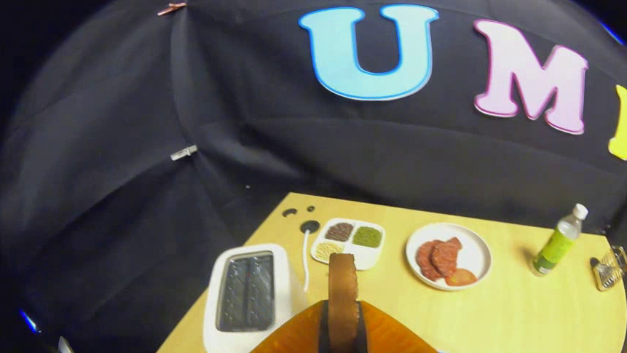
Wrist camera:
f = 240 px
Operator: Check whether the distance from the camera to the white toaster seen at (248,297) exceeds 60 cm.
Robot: no
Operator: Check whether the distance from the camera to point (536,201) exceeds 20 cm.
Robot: yes
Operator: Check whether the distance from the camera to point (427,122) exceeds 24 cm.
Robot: yes
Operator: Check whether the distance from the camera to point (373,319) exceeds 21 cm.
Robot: no
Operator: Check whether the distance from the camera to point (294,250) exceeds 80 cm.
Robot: no
